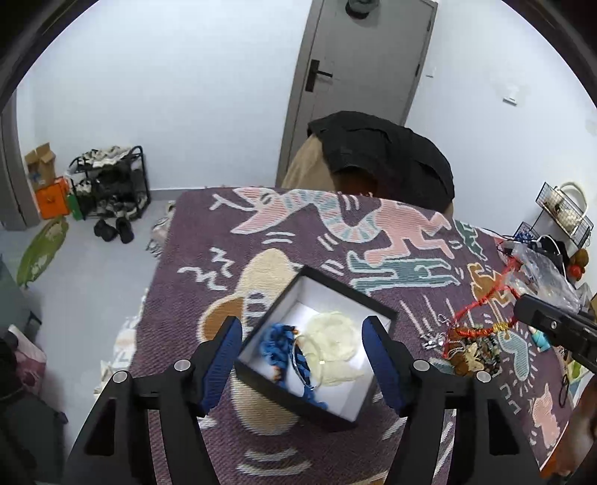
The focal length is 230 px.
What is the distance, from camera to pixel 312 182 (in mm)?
566

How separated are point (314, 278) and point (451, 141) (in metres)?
1.40

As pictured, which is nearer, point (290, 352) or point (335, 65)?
point (290, 352)

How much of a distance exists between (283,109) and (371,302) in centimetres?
150.6

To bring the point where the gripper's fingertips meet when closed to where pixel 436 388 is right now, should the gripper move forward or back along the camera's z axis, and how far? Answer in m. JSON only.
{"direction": "back", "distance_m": 0.071}

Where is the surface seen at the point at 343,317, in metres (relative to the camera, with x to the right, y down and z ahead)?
(0.046, 0.062, 0.237)

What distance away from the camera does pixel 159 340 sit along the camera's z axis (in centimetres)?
18.3

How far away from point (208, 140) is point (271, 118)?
45.8 cm

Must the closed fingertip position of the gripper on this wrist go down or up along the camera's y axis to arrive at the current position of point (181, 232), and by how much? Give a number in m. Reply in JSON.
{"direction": "up", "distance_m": 0.074}

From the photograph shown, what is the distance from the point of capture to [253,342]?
0.581ft

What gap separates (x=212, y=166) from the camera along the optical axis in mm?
1494

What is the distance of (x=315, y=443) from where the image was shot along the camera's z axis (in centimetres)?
15.4

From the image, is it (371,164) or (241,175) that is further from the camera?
(241,175)

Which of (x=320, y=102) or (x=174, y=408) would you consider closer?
(x=174, y=408)

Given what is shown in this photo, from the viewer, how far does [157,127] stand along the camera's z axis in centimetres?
115.8

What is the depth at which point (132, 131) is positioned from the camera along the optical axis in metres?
1.11

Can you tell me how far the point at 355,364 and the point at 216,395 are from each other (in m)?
0.17

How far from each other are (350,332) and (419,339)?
104 mm

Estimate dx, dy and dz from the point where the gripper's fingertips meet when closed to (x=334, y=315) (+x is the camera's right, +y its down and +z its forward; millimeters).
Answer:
(36, 25, 108)

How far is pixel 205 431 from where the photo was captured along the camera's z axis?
143mm

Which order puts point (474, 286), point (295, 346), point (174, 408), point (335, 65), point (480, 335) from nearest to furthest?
point (174, 408), point (295, 346), point (480, 335), point (474, 286), point (335, 65)

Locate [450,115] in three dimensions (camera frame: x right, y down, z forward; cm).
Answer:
(92.2, -88.3, 97.4)

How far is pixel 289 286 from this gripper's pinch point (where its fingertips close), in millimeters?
79

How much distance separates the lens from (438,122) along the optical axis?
1.10 meters

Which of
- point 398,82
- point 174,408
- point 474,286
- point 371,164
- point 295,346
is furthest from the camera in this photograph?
point 398,82

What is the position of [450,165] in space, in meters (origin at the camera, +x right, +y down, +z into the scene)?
(0.892, -0.558, 1.067)

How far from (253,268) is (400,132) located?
24.24 inches
